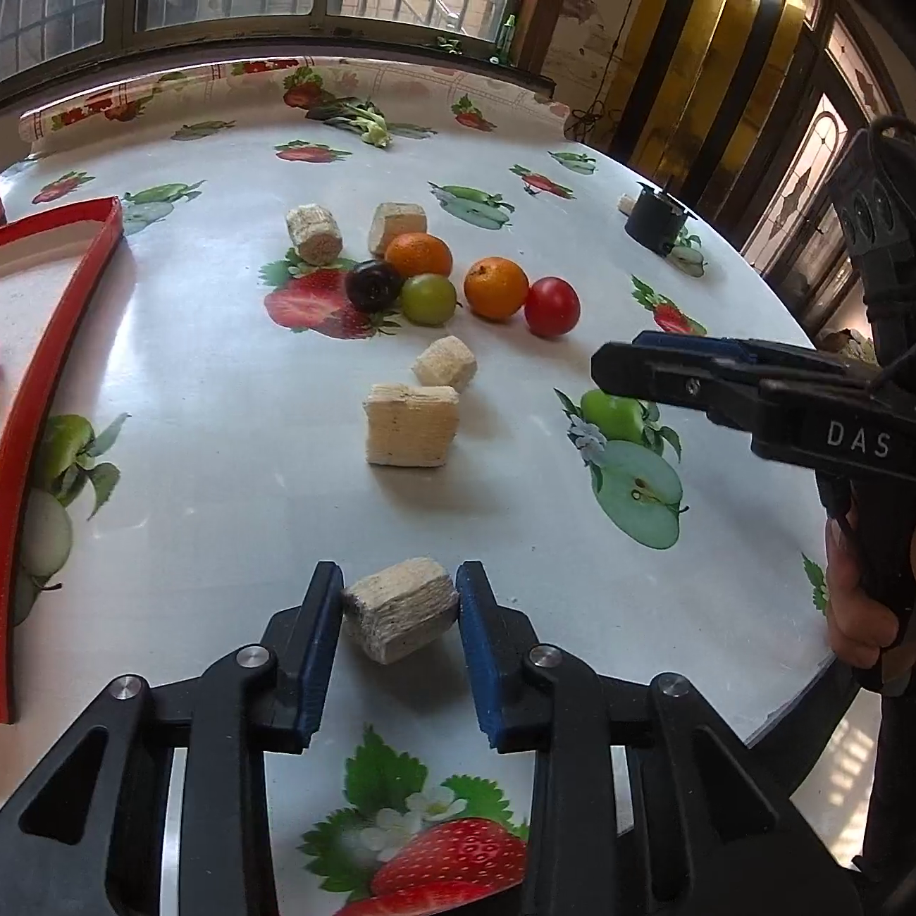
Copying the photo's arrangement of the red tomato at pixel column 552, row 306 and the dark plum onto a shelf, which side would the red tomato at pixel column 552, row 306 occupy, right or left?
[A] right
[B] left
Answer: A
Is the red tomato at pixel column 552, row 306's center x pixel coordinate less than the pale crumbly block at pixel column 401, row 609's?
[A] yes
[B] no
Answer: B
Scanning this photo from bottom to top, which of the pale crumbly block at pixel column 401, row 609 or the green fruit at pixel column 427, row 299 do you reach last?
[A] the green fruit
[B] the pale crumbly block
Answer: A
Suppose a lens blur is added that grows stronger with distance from the camera. Which of the pale crumbly block at pixel column 401, row 609 or the dark plum would be more blurred?
[A] the dark plum
[B] the pale crumbly block
Answer: A
In a depth map from this camera where larger values mean farther, would the pale crumbly block at pixel column 401, row 609 have a larger value than the red tomato at pixel column 552, row 306?
[A] yes
[B] no
Answer: B
